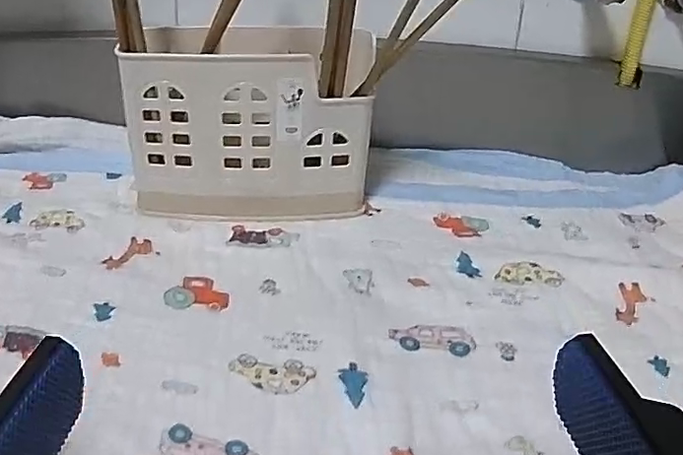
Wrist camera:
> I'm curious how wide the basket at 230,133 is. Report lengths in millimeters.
190 millimetres
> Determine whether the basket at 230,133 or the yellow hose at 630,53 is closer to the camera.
The basket
